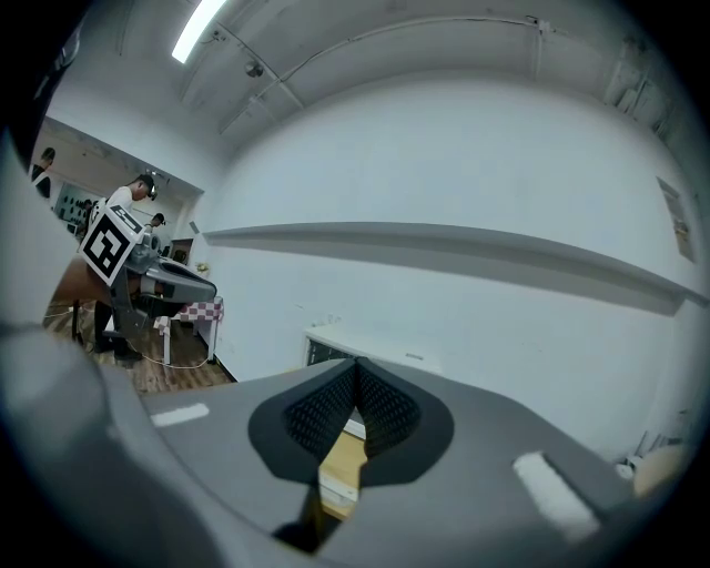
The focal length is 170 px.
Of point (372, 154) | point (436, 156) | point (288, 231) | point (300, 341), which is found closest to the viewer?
point (436, 156)

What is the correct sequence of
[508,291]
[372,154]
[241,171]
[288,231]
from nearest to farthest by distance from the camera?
1. [508,291]
2. [372,154]
3. [288,231]
4. [241,171]

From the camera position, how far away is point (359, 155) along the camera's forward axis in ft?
2.778

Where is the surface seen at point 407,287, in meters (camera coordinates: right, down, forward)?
(0.248, 0.045, 0.772)

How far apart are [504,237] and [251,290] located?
1.724m

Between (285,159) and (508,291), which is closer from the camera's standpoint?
(508,291)

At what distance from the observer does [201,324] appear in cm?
177.3

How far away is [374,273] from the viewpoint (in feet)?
2.814

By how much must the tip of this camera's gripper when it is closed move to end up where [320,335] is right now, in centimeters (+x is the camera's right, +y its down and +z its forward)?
(-10.0, 12.2, 38.4)

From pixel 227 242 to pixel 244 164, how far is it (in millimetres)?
1062

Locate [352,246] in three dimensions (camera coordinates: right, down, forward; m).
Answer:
(-0.017, -0.180, 0.943)

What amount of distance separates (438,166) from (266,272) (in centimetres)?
134.1

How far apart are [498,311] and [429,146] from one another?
0.833m

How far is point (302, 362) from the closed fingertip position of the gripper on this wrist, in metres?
0.483

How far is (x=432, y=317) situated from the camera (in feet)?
2.296

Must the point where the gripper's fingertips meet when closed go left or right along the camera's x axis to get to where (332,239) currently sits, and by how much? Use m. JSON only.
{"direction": "left", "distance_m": 0.135}

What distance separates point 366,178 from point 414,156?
26.4 cm

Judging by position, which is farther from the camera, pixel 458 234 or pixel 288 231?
pixel 288 231

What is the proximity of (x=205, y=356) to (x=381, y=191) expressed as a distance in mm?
2462

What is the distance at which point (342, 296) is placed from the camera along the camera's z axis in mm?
920

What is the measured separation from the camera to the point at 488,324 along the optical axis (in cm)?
58.8

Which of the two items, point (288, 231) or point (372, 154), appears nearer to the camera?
point (372, 154)

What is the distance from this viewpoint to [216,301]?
151.1cm

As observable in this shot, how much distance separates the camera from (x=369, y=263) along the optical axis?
0.879m

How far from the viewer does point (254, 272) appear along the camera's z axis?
134.8 cm

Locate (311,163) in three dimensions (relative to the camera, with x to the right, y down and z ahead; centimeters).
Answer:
(-31.2, -81.4, 103.3)

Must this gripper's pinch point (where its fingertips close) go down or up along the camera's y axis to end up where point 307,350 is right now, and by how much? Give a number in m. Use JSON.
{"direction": "down", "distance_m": 0.179}
